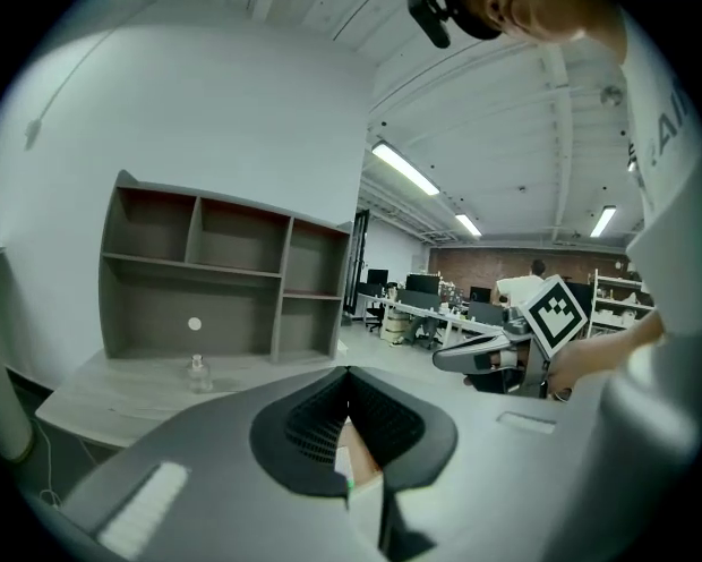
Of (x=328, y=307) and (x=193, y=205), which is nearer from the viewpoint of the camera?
(x=193, y=205)

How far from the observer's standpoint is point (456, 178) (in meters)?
2.217

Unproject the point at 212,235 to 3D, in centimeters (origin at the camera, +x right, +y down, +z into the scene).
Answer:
(-49.1, -16.5, 49.2)

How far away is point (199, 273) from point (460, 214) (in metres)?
3.588

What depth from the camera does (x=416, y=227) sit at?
14.820ft

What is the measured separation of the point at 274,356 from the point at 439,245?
5661 mm

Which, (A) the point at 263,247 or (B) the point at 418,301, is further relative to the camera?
(B) the point at 418,301

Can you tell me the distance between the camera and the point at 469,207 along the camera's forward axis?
2.998m

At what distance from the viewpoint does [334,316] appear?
720mm

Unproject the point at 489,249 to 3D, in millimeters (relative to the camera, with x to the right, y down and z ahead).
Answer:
(3851, -867, 3978)

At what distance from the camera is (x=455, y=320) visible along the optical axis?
6.480ft

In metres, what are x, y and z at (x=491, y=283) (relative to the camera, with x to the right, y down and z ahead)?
(3.810, 0.070, 3.885)

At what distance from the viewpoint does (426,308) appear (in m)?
2.457

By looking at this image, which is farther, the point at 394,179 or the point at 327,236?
the point at 394,179

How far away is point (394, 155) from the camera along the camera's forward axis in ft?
5.013

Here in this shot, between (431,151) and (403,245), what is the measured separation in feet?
10.098

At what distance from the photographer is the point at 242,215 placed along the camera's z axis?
0.545m

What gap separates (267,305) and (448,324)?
2265 millimetres

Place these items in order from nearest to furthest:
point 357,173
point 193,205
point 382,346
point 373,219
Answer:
point 193,205, point 357,173, point 382,346, point 373,219

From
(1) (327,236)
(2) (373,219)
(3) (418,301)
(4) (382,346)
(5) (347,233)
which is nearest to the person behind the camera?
(5) (347,233)

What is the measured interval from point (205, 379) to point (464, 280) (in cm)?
557.1

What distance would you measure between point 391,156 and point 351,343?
2.697 meters

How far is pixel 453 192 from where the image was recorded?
2615 millimetres
